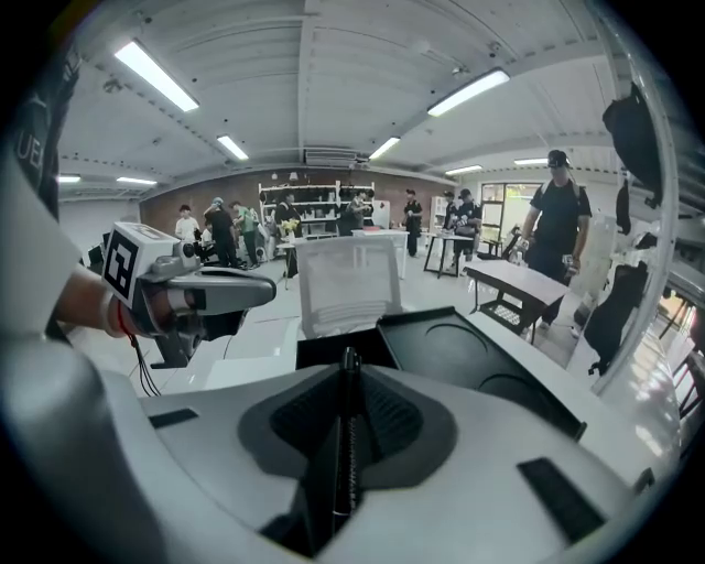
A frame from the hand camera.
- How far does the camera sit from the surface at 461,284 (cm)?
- Approx. 260.1 centimeters.
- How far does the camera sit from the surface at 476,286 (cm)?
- Approx. 116.7 centimeters.
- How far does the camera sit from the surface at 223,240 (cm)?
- Approx. 244.2 centimeters.
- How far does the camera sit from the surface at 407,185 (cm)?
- Approx. 448.6 centimeters.
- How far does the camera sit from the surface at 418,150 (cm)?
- Approx. 346.9 centimeters.
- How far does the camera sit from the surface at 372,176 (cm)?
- Approx. 420.7 centimeters.
